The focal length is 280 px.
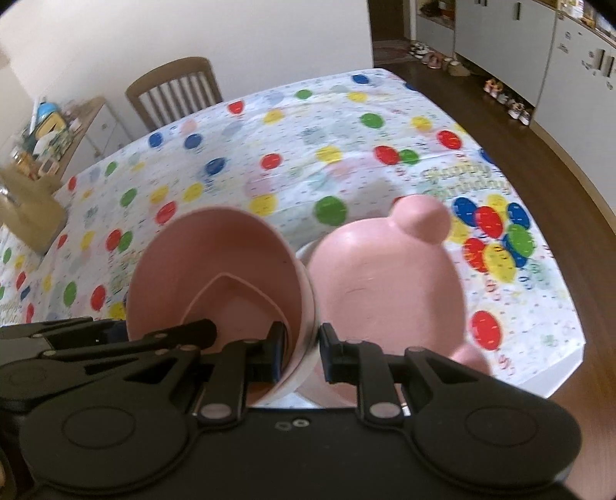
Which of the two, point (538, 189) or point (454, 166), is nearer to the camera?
point (454, 166)

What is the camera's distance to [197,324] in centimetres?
14.9

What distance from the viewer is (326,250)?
0.310m

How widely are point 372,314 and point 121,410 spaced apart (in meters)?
0.266

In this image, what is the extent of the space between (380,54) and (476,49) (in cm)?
96.3

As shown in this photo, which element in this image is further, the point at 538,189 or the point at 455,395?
the point at 538,189

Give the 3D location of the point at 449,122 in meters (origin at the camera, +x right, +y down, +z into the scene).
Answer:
(0.278, -0.264, 0.445)

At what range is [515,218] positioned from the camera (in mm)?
326

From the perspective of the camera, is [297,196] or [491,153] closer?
[297,196]

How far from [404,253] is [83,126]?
1.260 m

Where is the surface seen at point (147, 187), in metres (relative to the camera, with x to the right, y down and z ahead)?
(-0.311, -0.150, 0.503)

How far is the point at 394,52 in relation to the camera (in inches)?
85.07

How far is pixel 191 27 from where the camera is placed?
837 mm

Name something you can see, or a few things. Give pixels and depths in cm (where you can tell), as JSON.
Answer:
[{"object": "white plate", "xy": [304, 252]}, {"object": "pink bear-eared plate", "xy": [389, 292], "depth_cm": 29.3}]

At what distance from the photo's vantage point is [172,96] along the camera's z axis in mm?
1069

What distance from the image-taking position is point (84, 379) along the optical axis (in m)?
0.071

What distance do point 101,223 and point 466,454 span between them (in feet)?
2.105

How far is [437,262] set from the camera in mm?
272
